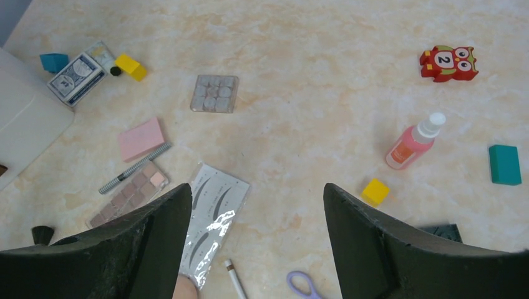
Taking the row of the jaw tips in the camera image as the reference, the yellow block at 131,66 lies above it.
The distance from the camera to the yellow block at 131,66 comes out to 470 mm.
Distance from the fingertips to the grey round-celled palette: 329 mm.
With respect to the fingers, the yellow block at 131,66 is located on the left.
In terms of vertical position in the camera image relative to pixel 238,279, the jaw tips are further up.
